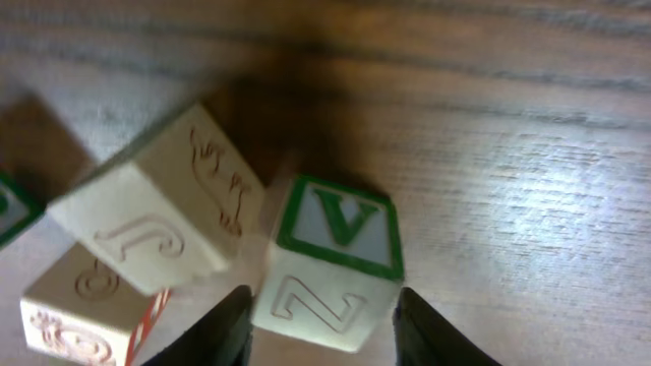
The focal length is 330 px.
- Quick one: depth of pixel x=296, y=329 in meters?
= 0.085
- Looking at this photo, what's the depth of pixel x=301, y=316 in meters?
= 0.083
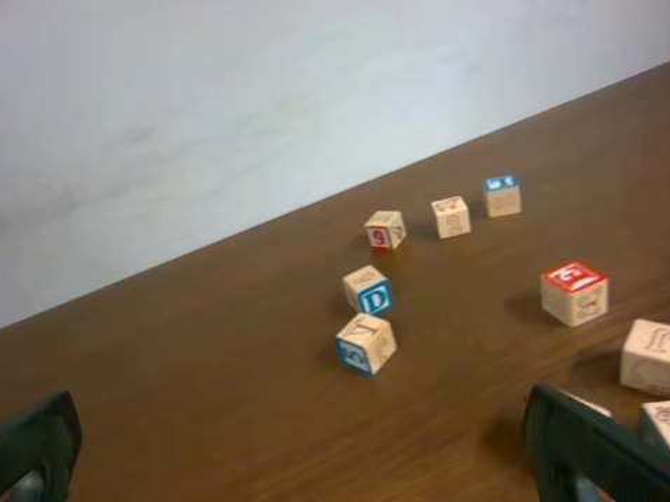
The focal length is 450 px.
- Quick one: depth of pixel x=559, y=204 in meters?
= 0.472
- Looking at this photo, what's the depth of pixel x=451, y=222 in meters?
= 0.465
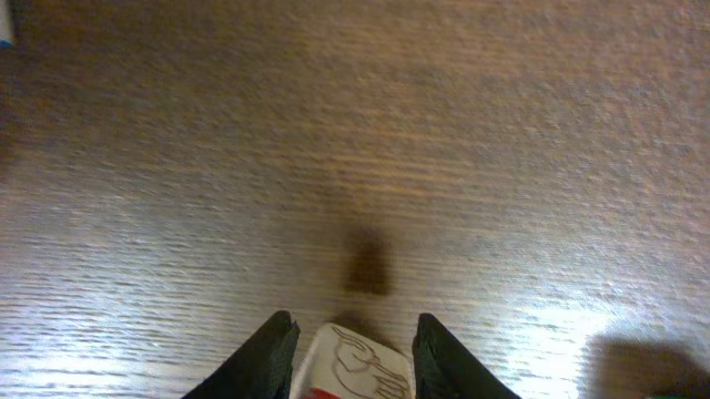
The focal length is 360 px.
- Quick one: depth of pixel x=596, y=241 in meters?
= 0.104
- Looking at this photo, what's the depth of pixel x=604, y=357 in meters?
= 0.110
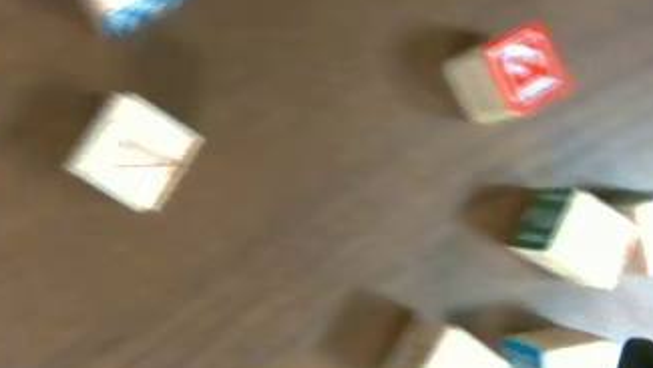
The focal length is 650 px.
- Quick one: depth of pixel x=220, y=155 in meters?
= 0.253
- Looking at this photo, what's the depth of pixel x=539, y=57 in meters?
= 0.260
